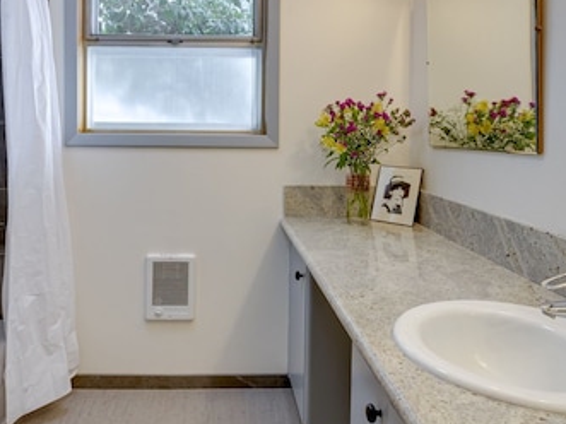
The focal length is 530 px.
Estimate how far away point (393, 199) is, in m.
2.311
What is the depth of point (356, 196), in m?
2.344
